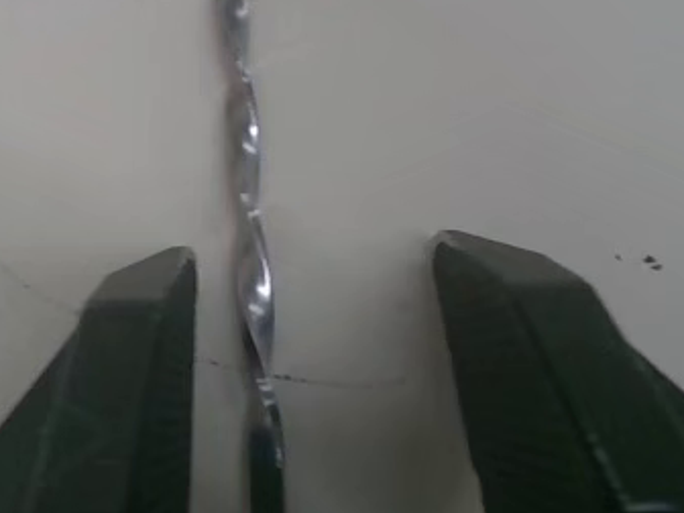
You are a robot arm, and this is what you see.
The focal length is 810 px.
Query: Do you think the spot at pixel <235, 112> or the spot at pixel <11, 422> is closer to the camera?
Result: the spot at pixel <11, 422>
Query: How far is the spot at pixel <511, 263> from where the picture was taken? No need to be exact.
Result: about 3 inches
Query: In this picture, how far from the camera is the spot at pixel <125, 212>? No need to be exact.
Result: about 4 inches
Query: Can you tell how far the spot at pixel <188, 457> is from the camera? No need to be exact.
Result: about 3 inches
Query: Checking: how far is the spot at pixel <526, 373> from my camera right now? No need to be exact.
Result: about 3 inches
